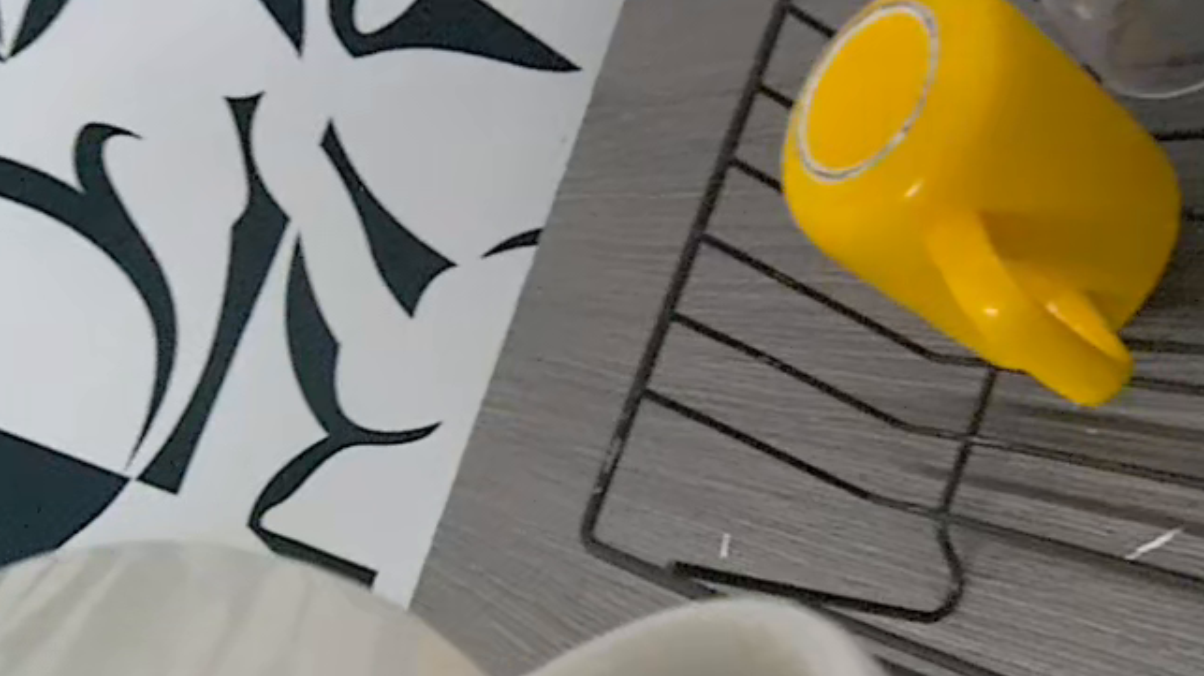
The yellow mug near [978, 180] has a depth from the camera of 327 millimetres.
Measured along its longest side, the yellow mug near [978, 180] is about 113 millimetres.
